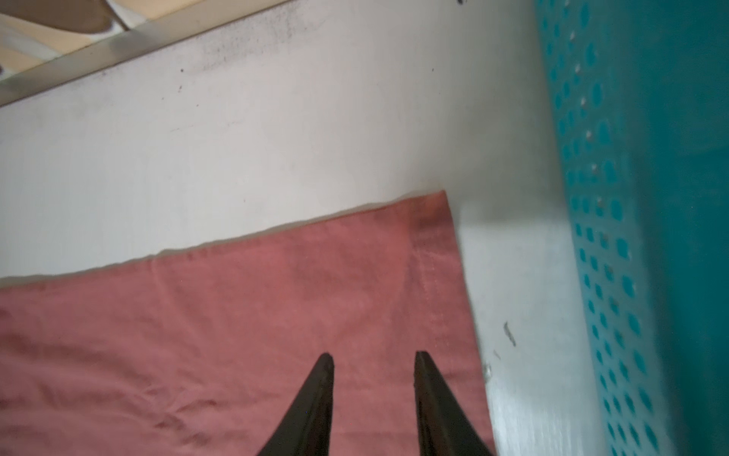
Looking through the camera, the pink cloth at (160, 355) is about seven inches away.
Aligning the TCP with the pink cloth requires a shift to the left.
